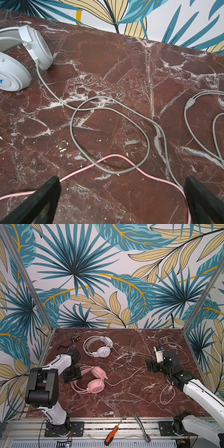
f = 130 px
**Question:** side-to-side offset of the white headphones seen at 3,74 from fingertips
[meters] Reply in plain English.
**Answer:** 0.241 metres left to line up with the white headphones seen at 3,74.

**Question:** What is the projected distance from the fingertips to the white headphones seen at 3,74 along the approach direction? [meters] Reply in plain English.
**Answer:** Still 0.206 metres.

